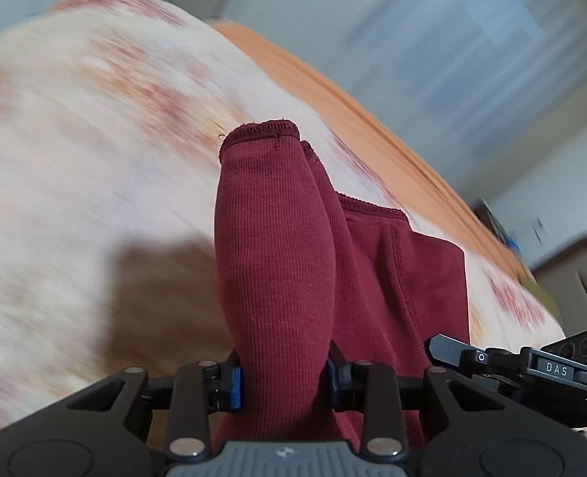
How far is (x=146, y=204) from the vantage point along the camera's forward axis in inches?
10.89

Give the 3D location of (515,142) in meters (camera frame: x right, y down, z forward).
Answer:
(1.763, -0.802, 2.207)

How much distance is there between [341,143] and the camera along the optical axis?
57.1 cm

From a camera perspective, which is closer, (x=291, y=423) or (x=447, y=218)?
(x=291, y=423)

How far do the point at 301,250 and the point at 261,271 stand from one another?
1.9cm

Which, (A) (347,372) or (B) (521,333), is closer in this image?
(A) (347,372)

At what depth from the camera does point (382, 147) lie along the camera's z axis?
1.192 m

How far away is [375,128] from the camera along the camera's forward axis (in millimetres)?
1268

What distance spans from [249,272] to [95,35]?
1.267 feet

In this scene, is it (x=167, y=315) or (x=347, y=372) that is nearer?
(x=347, y=372)

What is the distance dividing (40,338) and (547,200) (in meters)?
2.914

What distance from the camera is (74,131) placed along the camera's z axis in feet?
0.835

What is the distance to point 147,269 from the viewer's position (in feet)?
0.814

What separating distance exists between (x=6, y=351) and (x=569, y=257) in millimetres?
2397

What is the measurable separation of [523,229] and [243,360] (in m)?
2.773

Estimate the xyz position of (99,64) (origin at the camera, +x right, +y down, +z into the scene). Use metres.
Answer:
(-0.210, -0.197, 0.292)

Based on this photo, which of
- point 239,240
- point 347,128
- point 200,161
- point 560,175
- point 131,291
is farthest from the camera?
point 560,175

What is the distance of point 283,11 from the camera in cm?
188.5

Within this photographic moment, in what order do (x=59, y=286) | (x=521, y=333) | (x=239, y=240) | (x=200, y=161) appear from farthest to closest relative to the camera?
(x=521, y=333) → (x=200, y=161) → (x=59, y=286) → (x=239, y=240)

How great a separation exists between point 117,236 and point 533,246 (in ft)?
8.631

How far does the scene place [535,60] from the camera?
5.676 ft

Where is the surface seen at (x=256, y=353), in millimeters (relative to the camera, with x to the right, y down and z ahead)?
(-12, 38, 108)

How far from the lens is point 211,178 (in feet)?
1.106
